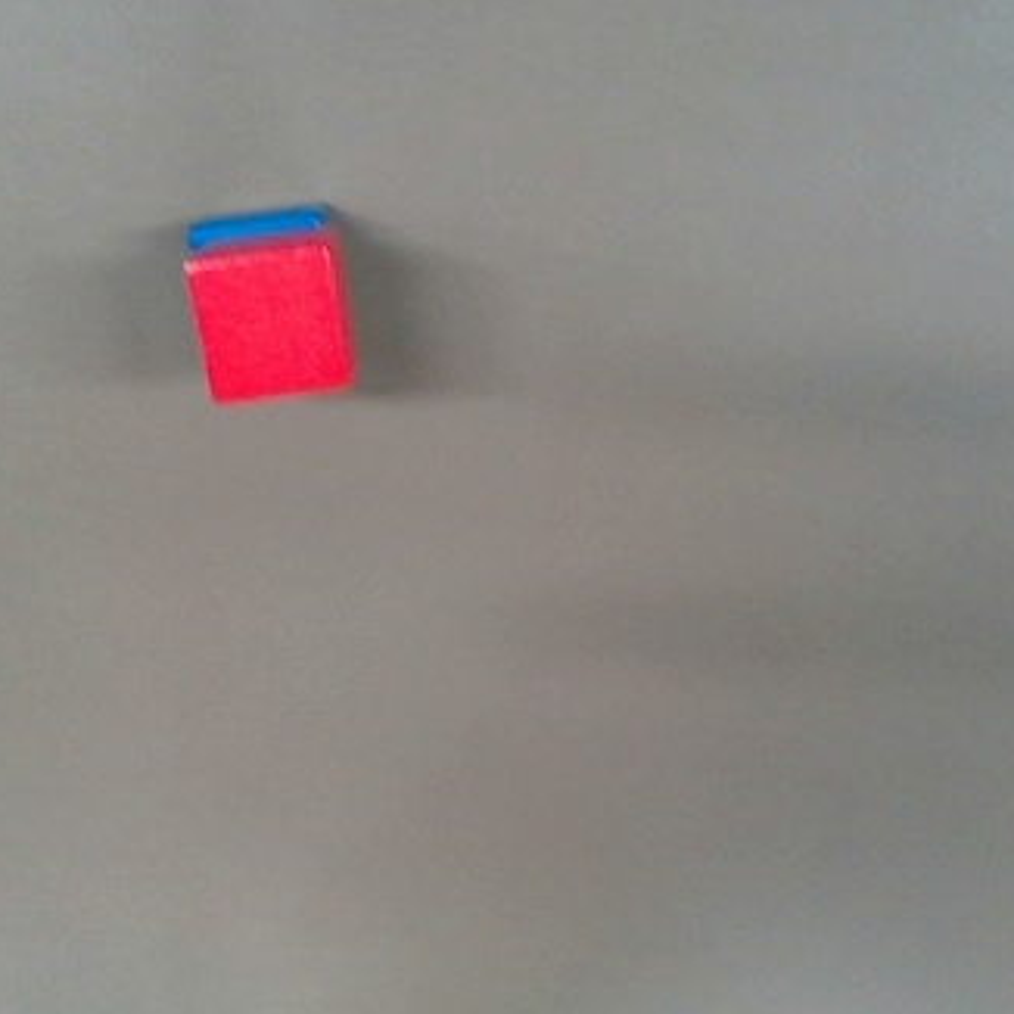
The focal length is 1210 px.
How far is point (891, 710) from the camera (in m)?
0.571
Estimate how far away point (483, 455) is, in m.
0.523
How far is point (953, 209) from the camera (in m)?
0.480
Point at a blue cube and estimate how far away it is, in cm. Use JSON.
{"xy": [256, 228], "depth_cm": 43.8}
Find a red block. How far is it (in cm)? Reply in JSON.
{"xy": [269, 321], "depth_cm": 41.0}
